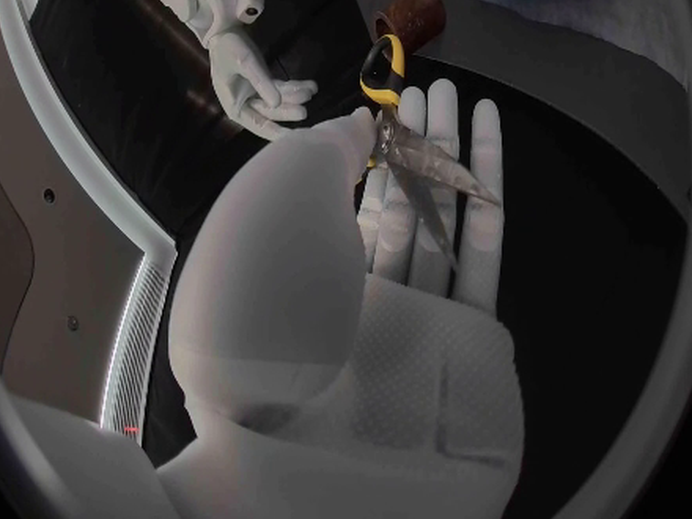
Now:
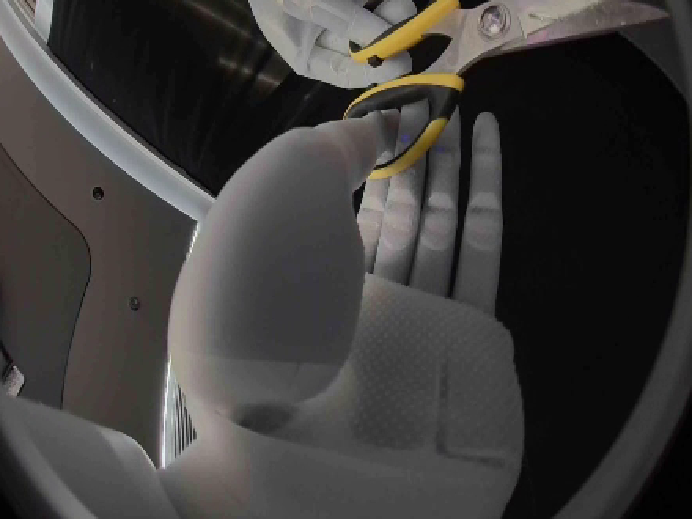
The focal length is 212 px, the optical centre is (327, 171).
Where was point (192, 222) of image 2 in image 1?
[138, 251]
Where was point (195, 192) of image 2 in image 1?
[146, 222]
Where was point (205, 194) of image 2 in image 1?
[155, 225]
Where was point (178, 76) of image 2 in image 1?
[146, 100]
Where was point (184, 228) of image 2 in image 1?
[130, 255]
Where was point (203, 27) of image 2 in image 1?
[177, 59]
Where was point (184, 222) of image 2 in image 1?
[130, 249]
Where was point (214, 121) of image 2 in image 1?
[174, 154]
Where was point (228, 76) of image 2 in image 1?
[196, 111]
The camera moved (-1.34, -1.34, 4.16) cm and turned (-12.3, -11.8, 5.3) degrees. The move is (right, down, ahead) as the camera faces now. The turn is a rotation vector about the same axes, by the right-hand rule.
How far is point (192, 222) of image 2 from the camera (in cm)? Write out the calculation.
In image 1: (138, 251)
Lens distortion: too large to triangulate
Depth ≈ 129.6 cm
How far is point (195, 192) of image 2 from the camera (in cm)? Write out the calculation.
In image 1: (146, 222)
Lens distortion: too large to triangulate
Depth ≈ 129.3 cm
